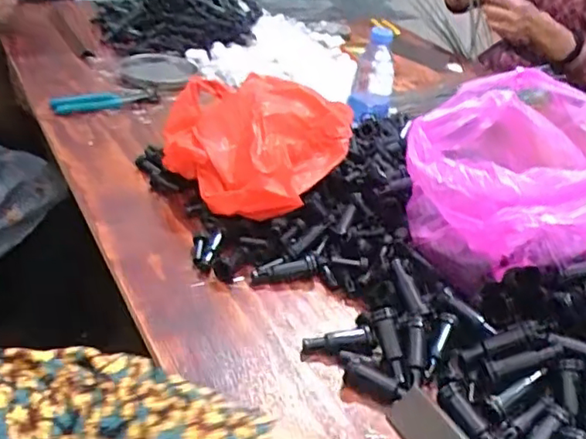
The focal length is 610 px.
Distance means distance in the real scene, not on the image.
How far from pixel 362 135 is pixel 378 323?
0.346 m

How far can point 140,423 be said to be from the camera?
10.50 inches

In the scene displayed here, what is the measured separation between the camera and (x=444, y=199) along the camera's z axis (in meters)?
0.589

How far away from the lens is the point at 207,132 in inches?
28.37

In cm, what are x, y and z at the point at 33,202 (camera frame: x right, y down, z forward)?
(-47.9, -3.1, 112.2)

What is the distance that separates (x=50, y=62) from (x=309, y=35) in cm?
55.1

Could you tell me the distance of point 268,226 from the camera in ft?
2.129

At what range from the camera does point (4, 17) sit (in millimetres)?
1131

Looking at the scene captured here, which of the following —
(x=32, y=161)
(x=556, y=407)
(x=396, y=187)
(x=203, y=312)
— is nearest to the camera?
(x=556, y=407)

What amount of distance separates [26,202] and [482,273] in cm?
87.0

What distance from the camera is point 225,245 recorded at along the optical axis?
2.140ft

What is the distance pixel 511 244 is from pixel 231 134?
0.332 meters

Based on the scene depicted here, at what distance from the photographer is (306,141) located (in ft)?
2.426

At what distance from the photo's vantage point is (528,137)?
0.706 metres

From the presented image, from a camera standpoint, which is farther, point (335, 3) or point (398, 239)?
point (335, 3)

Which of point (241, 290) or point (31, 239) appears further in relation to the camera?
point (31, 239)

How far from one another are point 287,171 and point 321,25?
0.819m

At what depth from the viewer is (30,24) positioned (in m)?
1.133

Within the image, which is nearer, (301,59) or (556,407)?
(556,407)

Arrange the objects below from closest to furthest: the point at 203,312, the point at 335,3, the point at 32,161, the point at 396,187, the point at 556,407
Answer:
the point at 556,407 < the point at 203,312 < the point at 396,187 < the point at 32,161 < the point at 335,3

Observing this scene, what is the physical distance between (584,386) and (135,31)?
39.36 inches

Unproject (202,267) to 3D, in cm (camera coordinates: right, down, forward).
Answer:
(-9.4, 4.9, 63.2)

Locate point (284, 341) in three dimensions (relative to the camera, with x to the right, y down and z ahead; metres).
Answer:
(-0.008, 0.111, 0.556)
